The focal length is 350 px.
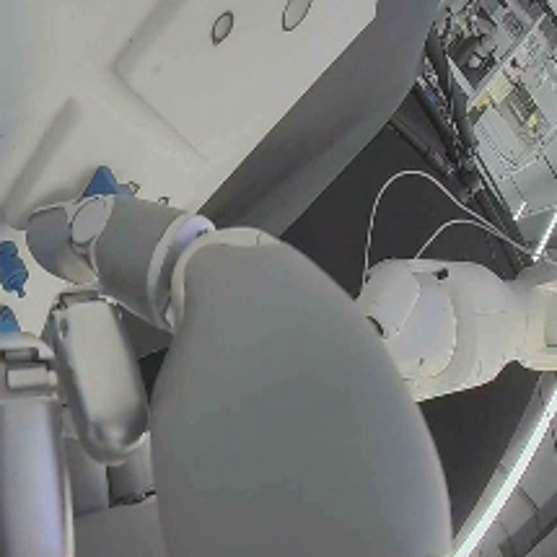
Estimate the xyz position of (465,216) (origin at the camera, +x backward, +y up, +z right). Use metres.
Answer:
(-0.671, 0.097, 0.377)

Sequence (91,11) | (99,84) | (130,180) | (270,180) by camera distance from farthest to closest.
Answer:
(270,180) → (130,180) → (99,84) → (91,11)

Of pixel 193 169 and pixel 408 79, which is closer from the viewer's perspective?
pixel 193 169

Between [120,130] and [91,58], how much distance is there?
35mm

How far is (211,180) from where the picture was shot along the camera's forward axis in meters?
0.240

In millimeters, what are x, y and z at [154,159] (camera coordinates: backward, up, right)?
(-163, 49, -60)

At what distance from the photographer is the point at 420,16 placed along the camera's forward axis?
13.72 inches

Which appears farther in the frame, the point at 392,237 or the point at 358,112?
the point at 392,237

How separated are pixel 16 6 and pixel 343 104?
13.28 inches

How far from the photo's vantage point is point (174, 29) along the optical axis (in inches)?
4.43

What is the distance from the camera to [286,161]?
0.351 m

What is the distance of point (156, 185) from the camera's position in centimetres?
18.1

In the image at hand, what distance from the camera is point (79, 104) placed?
0.106m

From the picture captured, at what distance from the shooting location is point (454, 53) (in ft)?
9.869

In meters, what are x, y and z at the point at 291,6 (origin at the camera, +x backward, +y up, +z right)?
(-0.157, 0.106, 0.013)

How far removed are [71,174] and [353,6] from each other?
0.199 metres

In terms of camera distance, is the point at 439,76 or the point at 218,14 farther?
the point at 439,76

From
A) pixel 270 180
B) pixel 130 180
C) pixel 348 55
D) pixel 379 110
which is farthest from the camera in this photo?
pixel 379 110

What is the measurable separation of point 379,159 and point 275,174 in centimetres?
40.0

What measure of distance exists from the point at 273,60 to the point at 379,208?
54.6 cm

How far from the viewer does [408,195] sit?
0.684 metres

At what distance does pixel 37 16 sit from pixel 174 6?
0.163ft

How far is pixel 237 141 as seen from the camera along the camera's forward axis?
0.224 metres
